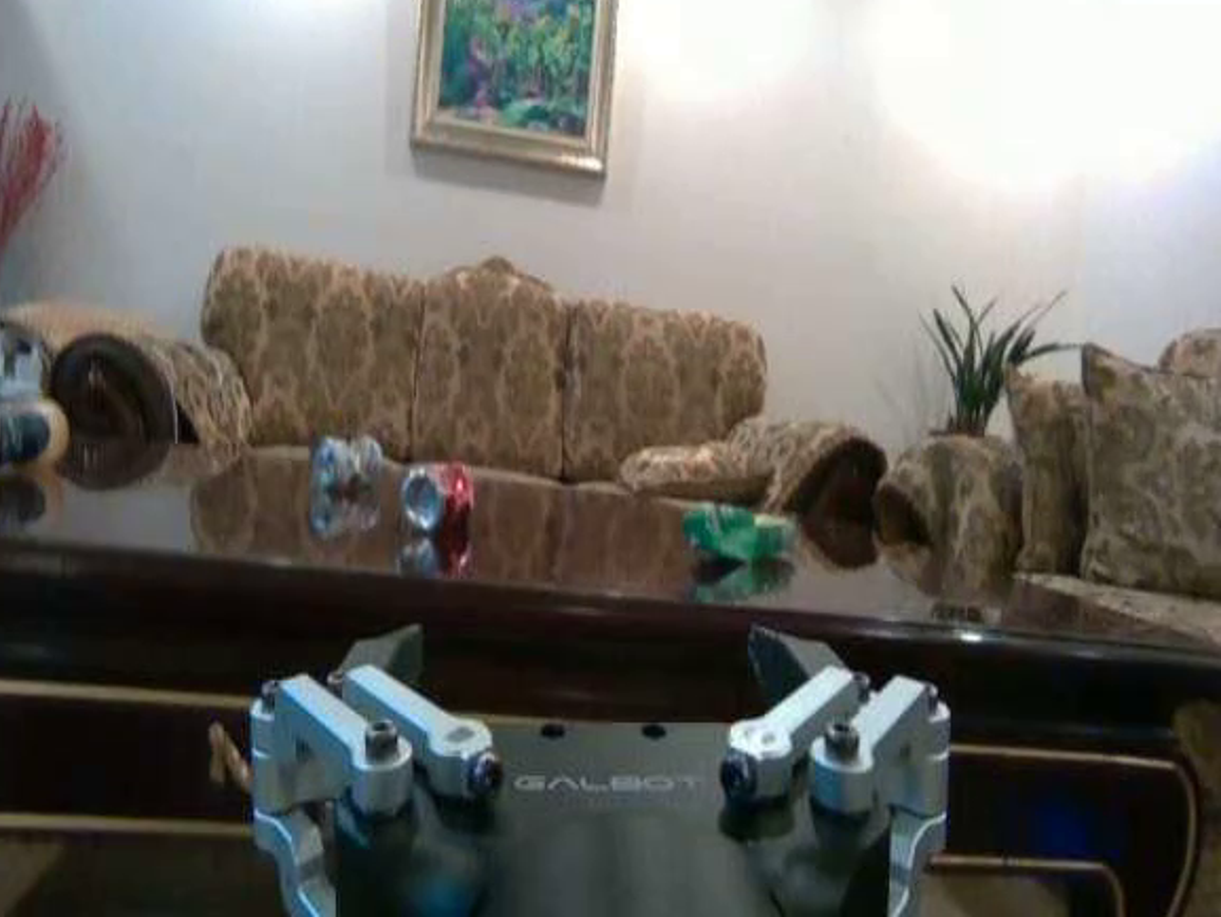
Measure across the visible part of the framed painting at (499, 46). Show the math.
Physical size ~ 78.2 cm
Edges: (419, 40), (613, 56)
Size in the image = sqrt((613 - 419)**2 + (56 - 40)**2) = 195 px
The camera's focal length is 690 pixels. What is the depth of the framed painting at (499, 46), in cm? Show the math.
Distance from the camera = focal length * physical size / size in the image = 690 * 78.2 / 195 = 276.7 cm
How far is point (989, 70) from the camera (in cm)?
301.0
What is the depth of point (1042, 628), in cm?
73.1
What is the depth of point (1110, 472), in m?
1.494
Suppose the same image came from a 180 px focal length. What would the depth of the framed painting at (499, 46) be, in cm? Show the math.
Distance from the camera = focal length * physical size / size in the image = 180 * 78.2 / 195 = 72.2 cm
